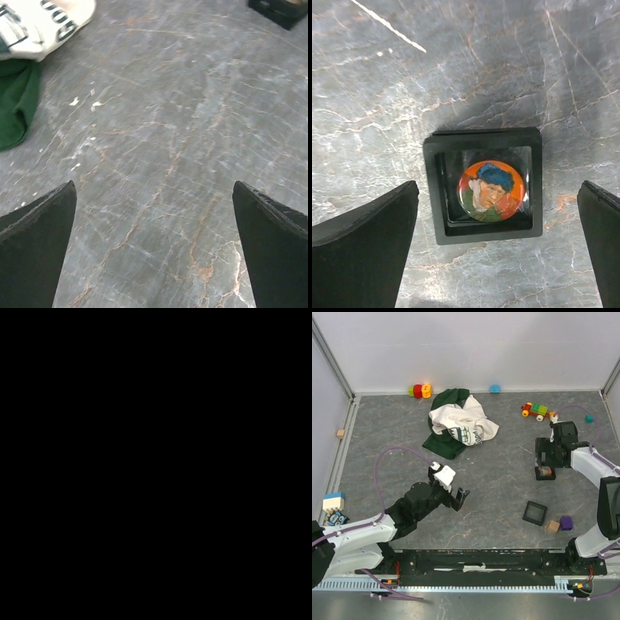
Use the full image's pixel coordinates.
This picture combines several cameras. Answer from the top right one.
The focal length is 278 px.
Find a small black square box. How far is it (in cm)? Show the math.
Pixel: (432, 192)
Edge pixels: (429, 189), (542, 181)
Apparent span = sqrt((542 - 429)^2 + (189 - 181)^2) = 113 px
Actual span: about 7.0 cm
Depth = focal length * actual span / apparent span = 278 * 7.0 / 113 = 17.2 cm
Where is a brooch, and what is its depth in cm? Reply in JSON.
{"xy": [491, 190], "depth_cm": 17.7}
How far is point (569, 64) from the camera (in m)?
0.17
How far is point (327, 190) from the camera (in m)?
0.20
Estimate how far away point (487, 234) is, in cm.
18.1
